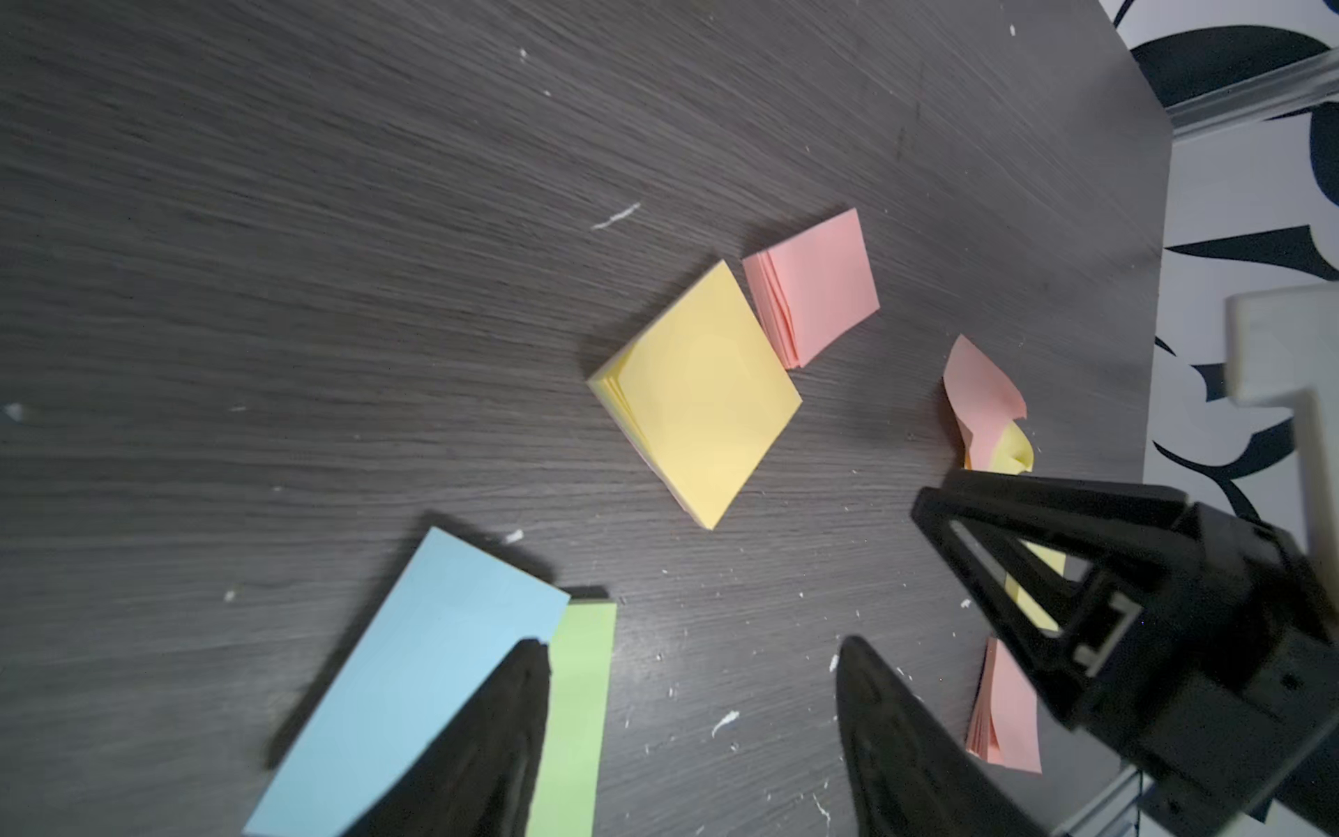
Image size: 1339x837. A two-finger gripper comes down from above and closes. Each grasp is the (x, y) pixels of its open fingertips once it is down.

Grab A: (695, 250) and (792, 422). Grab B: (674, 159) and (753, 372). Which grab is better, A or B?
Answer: A

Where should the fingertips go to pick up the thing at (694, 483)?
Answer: [[707, 235], [804, 408]]

